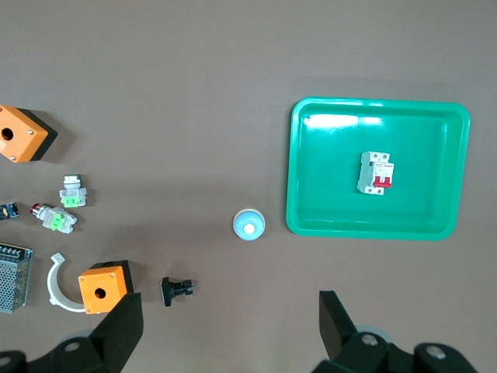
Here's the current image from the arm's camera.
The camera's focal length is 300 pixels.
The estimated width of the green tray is 33.8 centimeters.
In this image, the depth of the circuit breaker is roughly 53.6 centimeters.
